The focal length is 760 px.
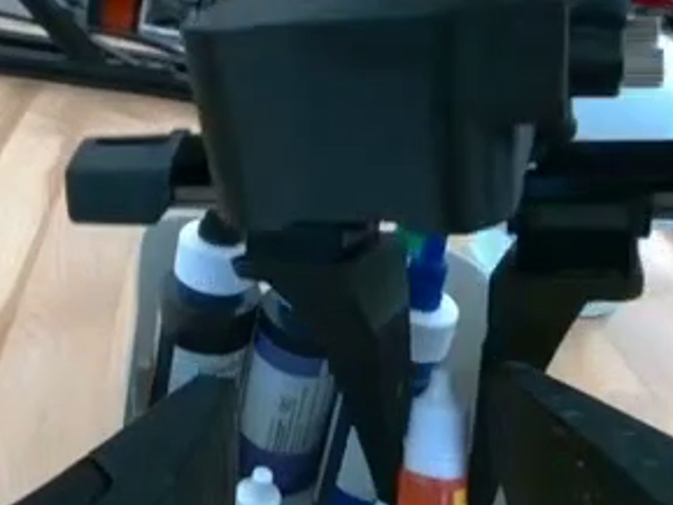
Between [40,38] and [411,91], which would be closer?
[411,91]

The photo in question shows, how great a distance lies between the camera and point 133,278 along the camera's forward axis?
400mm

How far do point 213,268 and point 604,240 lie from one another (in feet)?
0.428

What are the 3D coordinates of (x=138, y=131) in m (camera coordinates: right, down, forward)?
(-0.155, -0.094, 0.580)

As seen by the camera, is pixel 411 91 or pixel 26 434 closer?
pixel 411 91

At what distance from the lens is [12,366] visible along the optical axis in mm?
317

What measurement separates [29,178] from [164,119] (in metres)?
0.166

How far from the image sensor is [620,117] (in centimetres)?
39.3

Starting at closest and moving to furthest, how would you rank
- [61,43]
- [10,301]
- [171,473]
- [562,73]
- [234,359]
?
1. [171,473]
2. [562,73]
3. [234,359]
4. [10,301]
5. [61,43]

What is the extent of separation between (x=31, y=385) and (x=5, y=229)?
0.455 ft

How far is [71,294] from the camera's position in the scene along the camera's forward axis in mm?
373

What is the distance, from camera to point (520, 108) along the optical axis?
0.096 metres

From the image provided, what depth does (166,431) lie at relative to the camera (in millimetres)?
79

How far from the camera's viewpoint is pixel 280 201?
10.9cm

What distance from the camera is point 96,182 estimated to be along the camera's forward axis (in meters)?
0.177

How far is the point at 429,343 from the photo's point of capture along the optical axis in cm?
23.7

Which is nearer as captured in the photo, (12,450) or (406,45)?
(406,45)

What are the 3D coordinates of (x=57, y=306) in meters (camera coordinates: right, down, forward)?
(-0.138, 0.026, 0.363)

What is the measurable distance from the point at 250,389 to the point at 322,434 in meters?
0.032

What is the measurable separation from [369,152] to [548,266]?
7.1 centimetres

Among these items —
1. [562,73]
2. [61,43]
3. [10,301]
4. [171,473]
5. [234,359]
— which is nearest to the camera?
[171,473]

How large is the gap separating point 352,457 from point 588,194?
0.136 metres

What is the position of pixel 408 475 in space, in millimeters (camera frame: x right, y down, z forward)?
(17, 53, 181)
